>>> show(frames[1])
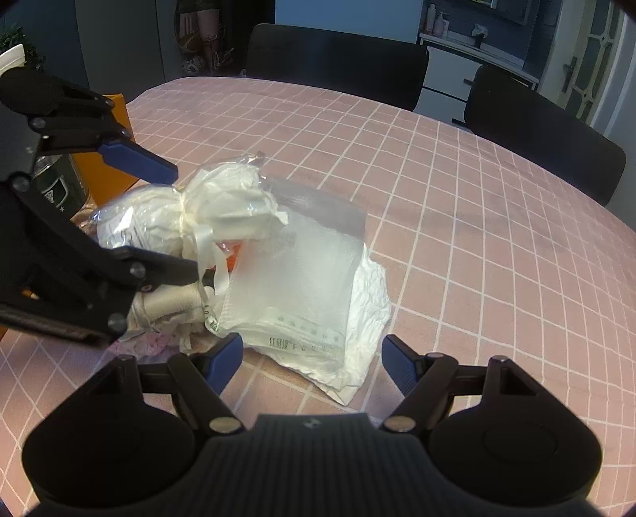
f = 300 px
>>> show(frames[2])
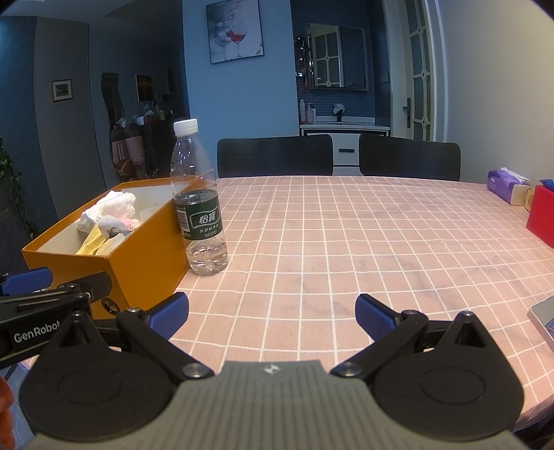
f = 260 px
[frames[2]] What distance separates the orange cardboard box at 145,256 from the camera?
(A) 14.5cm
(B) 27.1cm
(B)

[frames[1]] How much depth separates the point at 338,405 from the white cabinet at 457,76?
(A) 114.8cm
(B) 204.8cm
(A)

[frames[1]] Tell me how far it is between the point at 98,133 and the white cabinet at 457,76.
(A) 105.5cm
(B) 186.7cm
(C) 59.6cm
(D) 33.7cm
(B)

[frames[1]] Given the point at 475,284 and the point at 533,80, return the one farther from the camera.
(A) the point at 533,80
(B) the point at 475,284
(A)

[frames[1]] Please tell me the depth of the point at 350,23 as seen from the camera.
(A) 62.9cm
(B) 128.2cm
(B)

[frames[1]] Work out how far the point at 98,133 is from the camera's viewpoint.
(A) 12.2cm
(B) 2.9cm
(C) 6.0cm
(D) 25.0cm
(A)

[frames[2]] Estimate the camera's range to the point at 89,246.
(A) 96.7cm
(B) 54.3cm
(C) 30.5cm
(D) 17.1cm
(C)

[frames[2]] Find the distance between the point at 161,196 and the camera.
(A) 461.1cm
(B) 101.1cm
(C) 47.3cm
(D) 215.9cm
(C)

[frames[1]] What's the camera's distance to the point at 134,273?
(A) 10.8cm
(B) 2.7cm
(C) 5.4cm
(A)

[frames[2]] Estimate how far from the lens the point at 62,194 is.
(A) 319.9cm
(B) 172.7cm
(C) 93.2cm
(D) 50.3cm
(B)

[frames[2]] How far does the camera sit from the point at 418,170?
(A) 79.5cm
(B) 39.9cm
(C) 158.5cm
(A)

